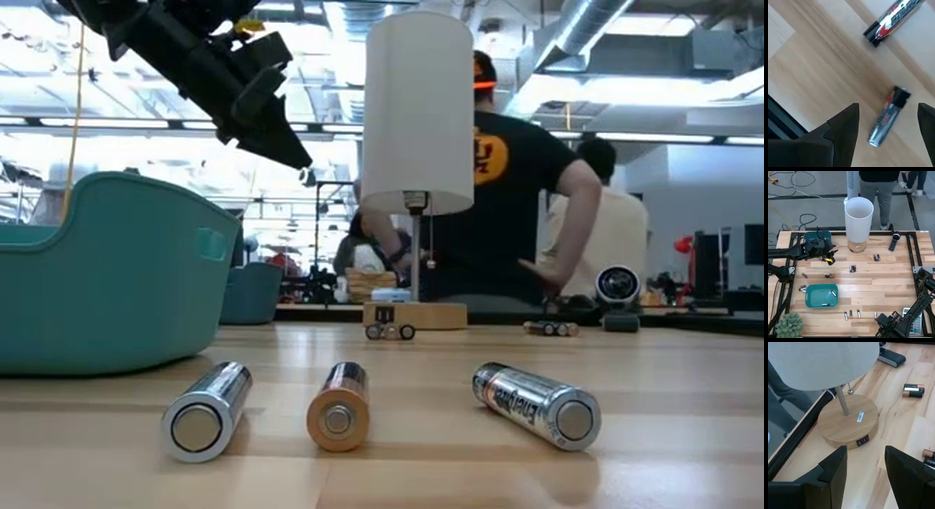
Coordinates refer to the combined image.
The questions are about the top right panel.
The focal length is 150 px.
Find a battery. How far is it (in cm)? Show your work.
Pixel: (888, 117)
Edge pixels: (870, 144), (903, 88)
Size in the image = sqrt((903 - 870)**2 + (144 - 88)**2) = 65 px
True size ~ 5.4 cm
Distance = focal length * true size / size in the image = 150 * 5.4 / 65 = 12.5 cm
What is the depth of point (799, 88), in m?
0.125
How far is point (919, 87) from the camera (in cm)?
12.3
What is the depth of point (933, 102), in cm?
12.5
